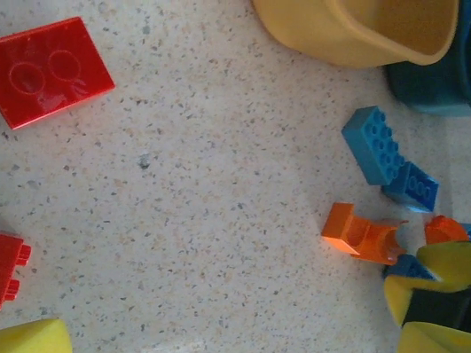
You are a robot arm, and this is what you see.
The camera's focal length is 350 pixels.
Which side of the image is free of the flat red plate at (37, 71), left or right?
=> Right
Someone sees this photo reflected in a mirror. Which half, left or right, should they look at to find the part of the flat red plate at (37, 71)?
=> Right
